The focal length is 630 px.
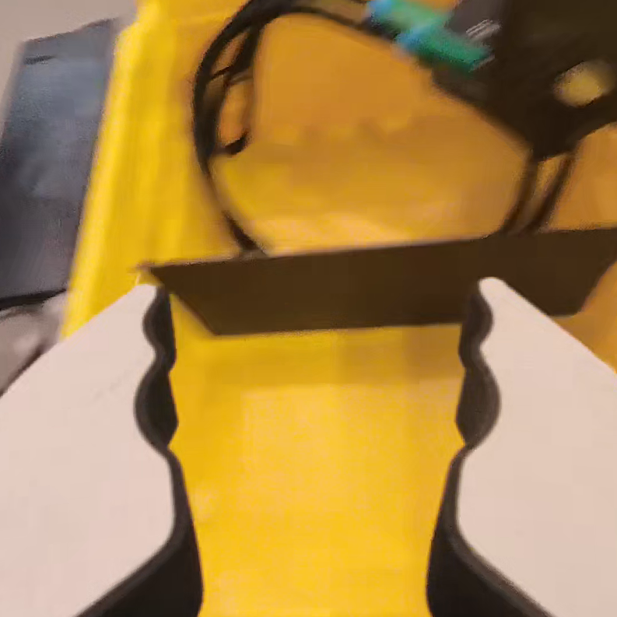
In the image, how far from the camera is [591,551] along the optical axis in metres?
0.069

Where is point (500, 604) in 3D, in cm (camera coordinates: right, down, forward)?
(2.0, 3.1, 6.4)

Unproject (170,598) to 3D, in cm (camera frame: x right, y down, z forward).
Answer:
(-1.6, 3.4, 7.1)

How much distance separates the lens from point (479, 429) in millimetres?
95

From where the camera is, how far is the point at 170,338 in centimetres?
12.1

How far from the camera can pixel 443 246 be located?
0.786ft

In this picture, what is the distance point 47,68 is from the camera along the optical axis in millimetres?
457

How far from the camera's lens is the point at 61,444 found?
8.4 cm

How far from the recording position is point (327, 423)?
0.958ft

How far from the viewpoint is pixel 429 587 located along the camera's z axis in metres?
0.077

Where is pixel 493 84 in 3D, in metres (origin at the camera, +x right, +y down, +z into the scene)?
(0.068, -0.080, 0.232)

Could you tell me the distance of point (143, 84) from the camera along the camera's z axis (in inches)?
11.15
